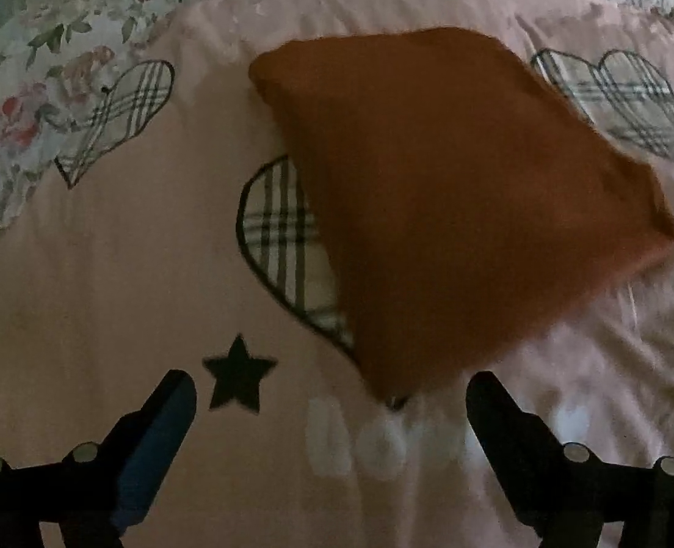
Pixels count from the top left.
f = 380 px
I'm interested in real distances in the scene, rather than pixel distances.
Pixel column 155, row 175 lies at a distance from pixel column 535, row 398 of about 34.1 centimeters.
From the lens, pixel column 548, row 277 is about 19.0 centimeters away.
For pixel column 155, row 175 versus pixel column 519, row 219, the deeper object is pixel column 155, row 175.
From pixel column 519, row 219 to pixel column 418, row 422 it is 13.2 centimeters.
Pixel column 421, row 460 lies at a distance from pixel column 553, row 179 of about 19.3 centimeters.
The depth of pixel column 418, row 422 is 18.5 centimeters.
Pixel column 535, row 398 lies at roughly 18.4 centimeters from the camera.
